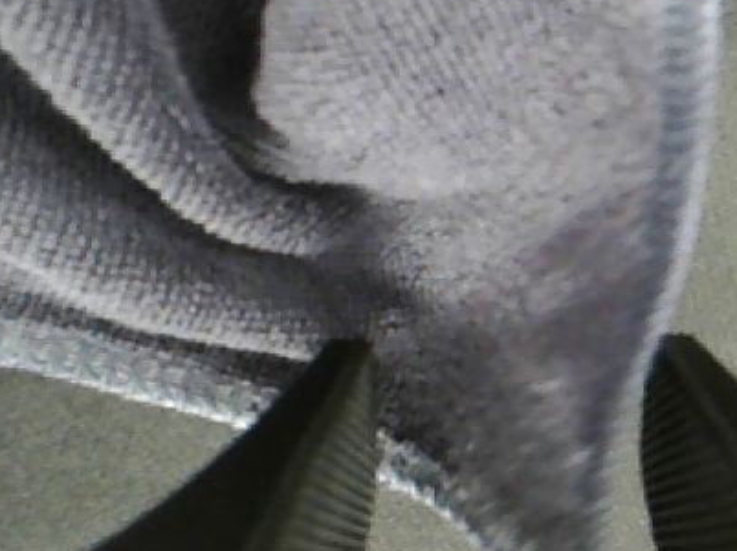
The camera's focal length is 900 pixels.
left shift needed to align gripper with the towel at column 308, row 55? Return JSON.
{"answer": true}
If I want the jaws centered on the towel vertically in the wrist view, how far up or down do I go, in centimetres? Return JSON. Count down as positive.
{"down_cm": -4.8}
